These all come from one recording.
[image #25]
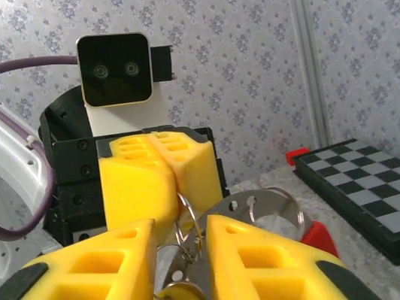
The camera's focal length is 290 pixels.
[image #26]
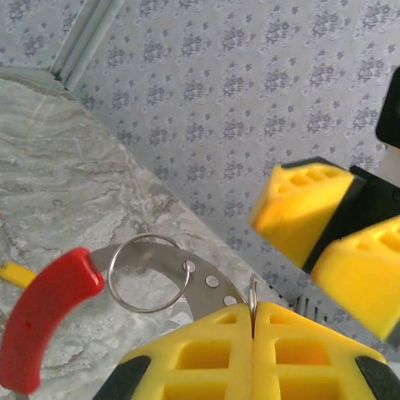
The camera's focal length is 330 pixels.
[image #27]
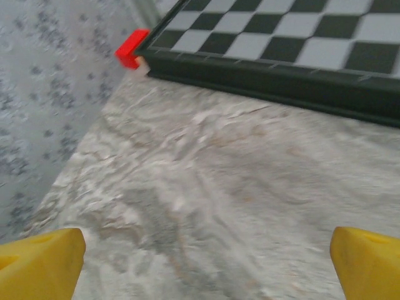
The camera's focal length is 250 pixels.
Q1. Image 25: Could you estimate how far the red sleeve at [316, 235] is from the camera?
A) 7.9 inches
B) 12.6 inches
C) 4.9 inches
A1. C

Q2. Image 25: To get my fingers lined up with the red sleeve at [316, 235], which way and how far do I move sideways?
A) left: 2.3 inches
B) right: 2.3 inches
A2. B

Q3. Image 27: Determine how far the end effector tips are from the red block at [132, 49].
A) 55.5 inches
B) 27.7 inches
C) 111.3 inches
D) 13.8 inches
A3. D

